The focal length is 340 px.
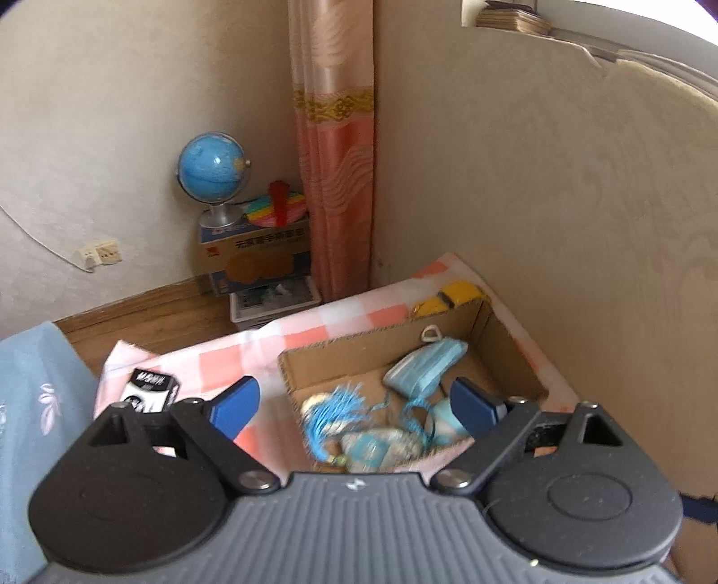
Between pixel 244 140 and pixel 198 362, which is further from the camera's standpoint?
pixel 244 140

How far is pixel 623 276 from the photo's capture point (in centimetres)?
25.2

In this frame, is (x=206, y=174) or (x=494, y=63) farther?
(x=206, y=174)

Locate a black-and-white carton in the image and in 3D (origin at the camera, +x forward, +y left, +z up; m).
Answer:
(151, 391), at (0.323, 0.235, -0.102)

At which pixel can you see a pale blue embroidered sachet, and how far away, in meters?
(382, 449), 0.277 meters

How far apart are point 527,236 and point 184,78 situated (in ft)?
3.244

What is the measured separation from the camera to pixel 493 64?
12.48 inches

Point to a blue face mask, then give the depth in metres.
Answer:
[426, 366], 0.330 metres

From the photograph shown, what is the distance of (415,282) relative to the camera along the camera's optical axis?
485mm

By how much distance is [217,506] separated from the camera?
4.9cm

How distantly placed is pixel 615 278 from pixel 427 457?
9.95 inches

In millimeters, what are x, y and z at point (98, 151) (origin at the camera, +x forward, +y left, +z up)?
(742, 810, 475)

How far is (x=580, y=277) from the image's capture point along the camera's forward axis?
308 millimetres

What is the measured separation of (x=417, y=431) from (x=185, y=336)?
1.049 meters

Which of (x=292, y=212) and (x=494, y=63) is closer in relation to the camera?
(x=494, y=63)

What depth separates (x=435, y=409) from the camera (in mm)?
292

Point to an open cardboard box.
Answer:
(341, 348)

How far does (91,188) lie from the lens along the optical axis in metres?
0.802

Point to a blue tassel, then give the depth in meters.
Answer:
(332,413), 0.309 meters

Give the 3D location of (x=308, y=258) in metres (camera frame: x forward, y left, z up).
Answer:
(1.029, 0.147, 0.137)

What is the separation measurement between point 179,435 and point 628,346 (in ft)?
1.234

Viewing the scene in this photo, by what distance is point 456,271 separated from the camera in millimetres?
512
